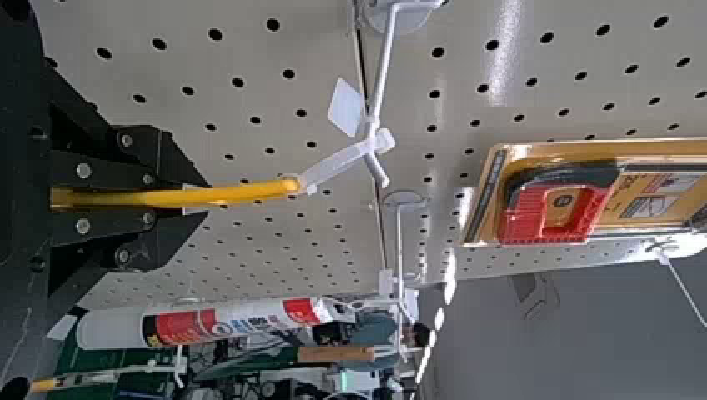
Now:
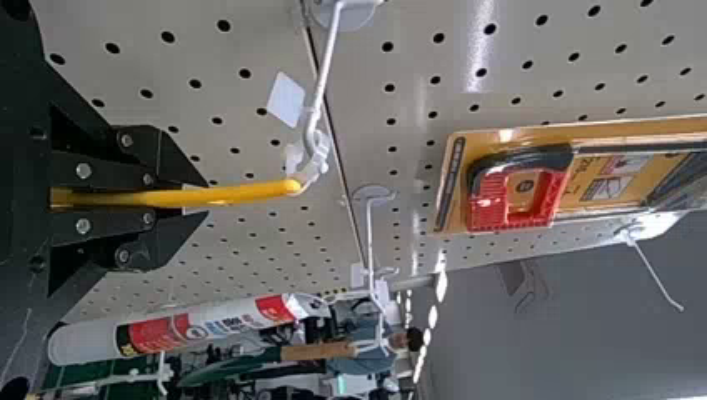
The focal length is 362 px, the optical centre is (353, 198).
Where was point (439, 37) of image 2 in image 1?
[492, 44]
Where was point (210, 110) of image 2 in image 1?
[250, 110]
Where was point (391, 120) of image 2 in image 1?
[431, 127]
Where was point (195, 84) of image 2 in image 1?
[238, 82]
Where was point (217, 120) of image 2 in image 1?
[256, 120]
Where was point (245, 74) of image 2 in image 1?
[289, 74]
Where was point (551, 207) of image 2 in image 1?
[588, 223]
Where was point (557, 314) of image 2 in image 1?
[568, 324]
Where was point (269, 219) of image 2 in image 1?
[296, 219]
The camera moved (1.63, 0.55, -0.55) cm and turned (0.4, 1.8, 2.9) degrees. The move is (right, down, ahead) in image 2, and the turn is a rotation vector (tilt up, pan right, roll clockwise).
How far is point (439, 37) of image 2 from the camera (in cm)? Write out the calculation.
In image 1: (492, 44)
Lens distortion: small
Corrected for the turn = (492, 44) rotated by (-0.4, -1.8, -2.9) degrees = (471, 42)
Parallax in x = 471 − 439 = 32 px
Pixels from centre = 471 − 353 = 118 px
Depth = (focal length × move right − pixels from centre × move ahead) / parallax = (362 × 1.63 − 118 × (-0.55)) / 32 = (590.06 − (-64.9)) / 32 = 654.96 / 32 = 20.5 cm
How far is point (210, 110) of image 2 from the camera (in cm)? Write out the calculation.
In image 1: (250, 110)
Lens distortion: small
Corrected for the turn = (250, 110) rotated by (-0.4, -1.8, -2.9) degrees = (233, 117)
Parallax in x = 233 − 210 = 23 px
Pixels from centre = 233 − 353 = -120 px
Depth = (focal length × move right − pixels from centre × move ahead) / parallax = (362 × 1.63 − (-120) × (-0.55)) / 23 = (590.06 − 66) / 23 = 524.06 / 23 = 22.8 cm
